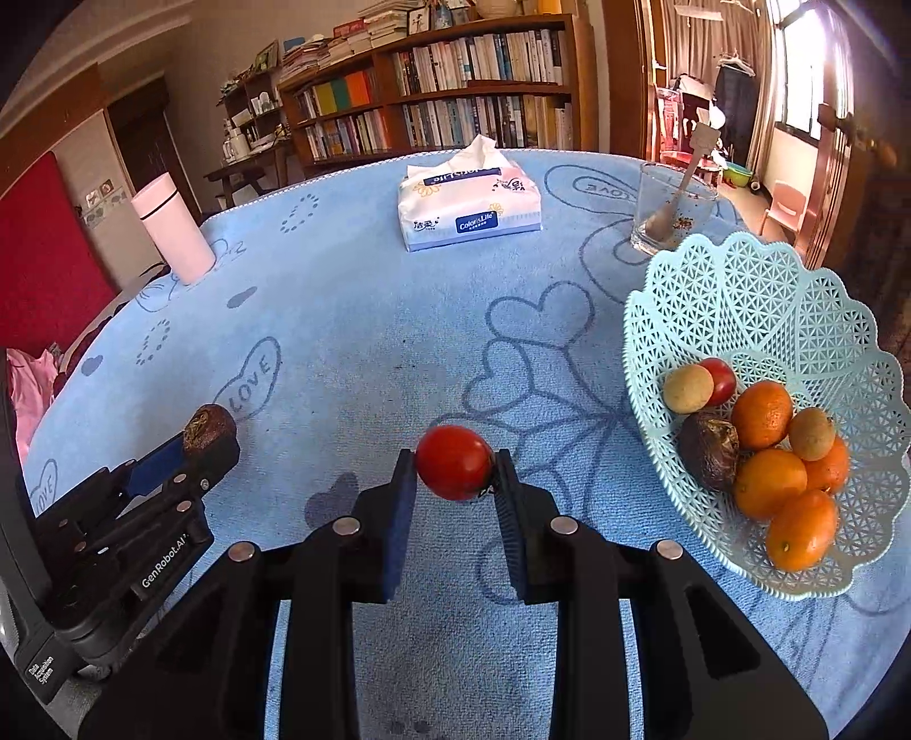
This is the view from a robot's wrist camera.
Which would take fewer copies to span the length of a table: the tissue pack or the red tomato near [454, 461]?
the tissue pack
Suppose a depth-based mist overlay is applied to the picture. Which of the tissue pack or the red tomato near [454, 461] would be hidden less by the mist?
the red tomato
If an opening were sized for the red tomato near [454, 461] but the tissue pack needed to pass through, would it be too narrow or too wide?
too narrow
